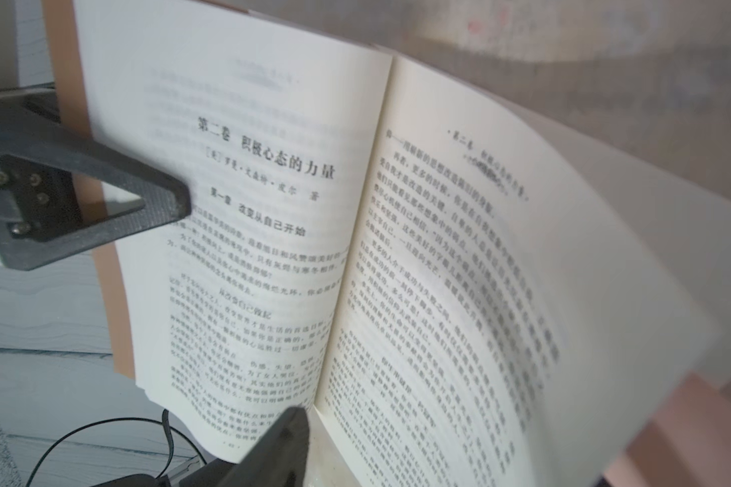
A guess about which side of the printed page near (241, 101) the book is on turned out incorrect. Which side was guessed, left or right? -> left
From the camera's view, is it false that the printed page is to the right of the gripper? -> yes
If the picture loses rows of pixels from its top, does the printed page outlast the book? -> no
